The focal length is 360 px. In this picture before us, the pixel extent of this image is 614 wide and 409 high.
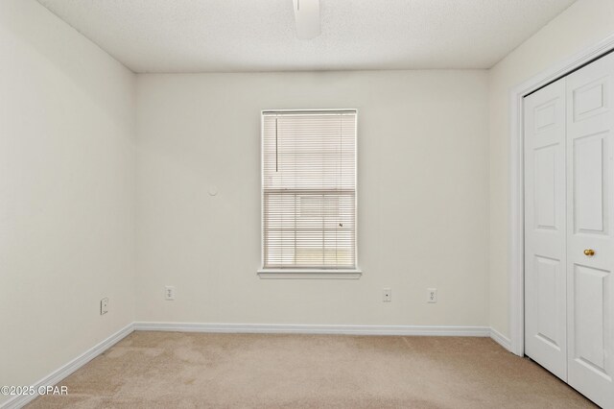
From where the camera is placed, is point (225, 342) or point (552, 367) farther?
point (225, 342)

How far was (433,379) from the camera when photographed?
2.61 m

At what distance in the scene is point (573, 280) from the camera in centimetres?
245

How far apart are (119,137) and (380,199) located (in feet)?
8.30

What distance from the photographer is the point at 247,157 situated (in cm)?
359

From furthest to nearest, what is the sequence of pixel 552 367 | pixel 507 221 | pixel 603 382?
pixel 507 221
pixel 552 367
pixel 603 382

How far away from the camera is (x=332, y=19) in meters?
2.60

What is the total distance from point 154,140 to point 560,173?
11.5 ft

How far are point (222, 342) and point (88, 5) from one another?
283 cm

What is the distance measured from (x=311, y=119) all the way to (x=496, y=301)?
8.06 ft

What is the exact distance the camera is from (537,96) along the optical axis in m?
2.82

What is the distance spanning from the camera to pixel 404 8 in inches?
96.6

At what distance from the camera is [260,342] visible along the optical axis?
3.31 meters

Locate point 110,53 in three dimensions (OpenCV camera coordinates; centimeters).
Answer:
(-173, -133, 319)

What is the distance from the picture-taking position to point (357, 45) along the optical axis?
3012mm

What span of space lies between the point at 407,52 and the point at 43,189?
9.84 ft

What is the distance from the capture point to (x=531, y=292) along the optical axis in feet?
9.53

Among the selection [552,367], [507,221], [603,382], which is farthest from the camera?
[507,221]

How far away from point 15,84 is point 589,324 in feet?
12.7

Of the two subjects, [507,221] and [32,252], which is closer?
[32,252]

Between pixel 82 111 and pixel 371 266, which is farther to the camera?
pixel 371 266

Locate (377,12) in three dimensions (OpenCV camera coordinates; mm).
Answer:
(487, -1328, 2498)

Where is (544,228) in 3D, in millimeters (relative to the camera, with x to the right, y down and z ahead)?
(1814, 180, 2764)
